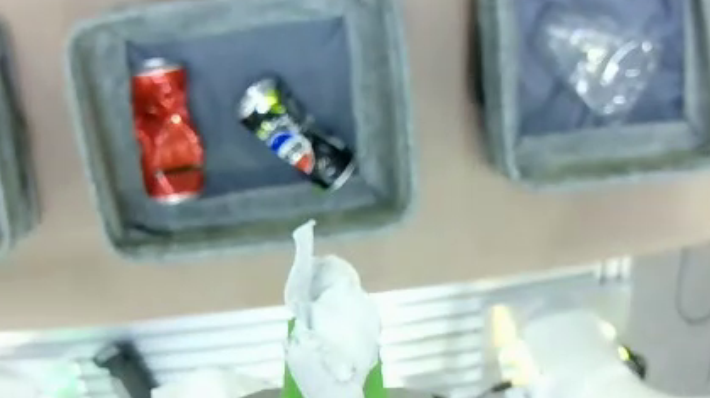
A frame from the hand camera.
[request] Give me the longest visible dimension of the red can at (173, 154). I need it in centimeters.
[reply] ~12.9 centimeters.
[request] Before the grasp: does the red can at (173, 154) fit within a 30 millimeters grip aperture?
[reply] No.
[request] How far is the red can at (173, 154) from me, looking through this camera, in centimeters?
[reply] ~55.8 centimeters.
